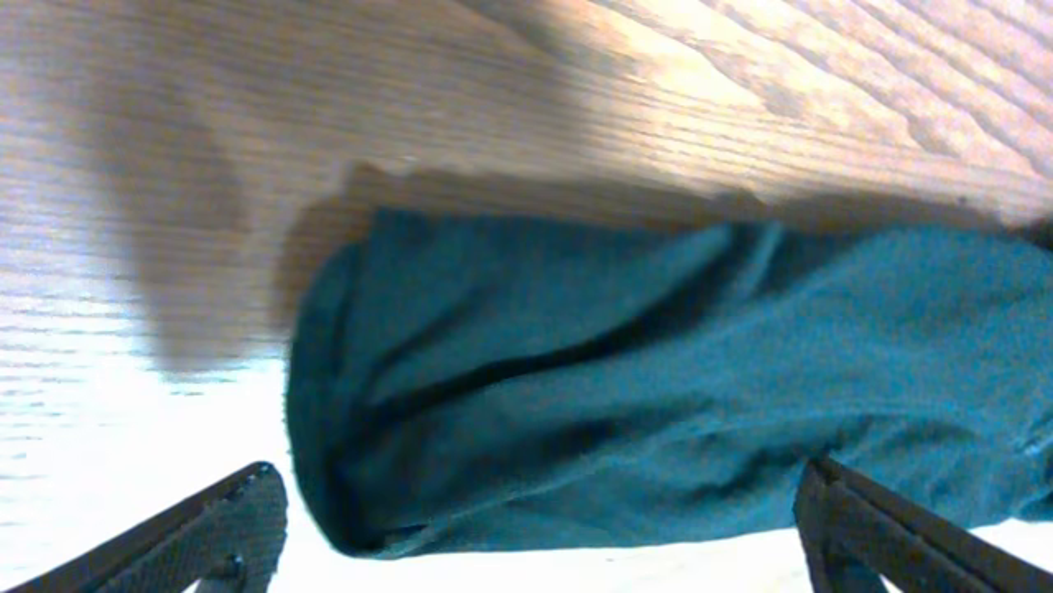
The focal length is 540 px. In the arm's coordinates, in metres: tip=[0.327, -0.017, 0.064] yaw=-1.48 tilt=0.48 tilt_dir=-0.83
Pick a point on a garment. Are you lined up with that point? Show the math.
Garment: pixel (576, 386)
Spot straight below the gripper: (441, 380)
Offset right in the picture ≈ 0.041 m
Offset up in the picture ≈ -0.006 m
Picture right, in the arm's axes = (cos(yaw), sin(yaw)) = (cos(-1.48), sin(-1.48)) = (0.091, -0.996)
Picture up, in the arm's axes = (-sin(yaw), cos(yaw)) = (0.996, 0.091)
Move = offset right × picture right + offset up × picture up = 0.041 × (0.091, -0.996) + (-0.006) × (0.996, 0.091) = (-0.002, -0.041) m
Target = tip + move = (0.327, -0.017) + (-0.002, -0.041) = (0.325, -0.058) m
Distance to move = √((-0.002)² + (-0.041)²) = 0.041 m
Lined up (within 0.02 m)? 0.041 ≥ 0.02, so no
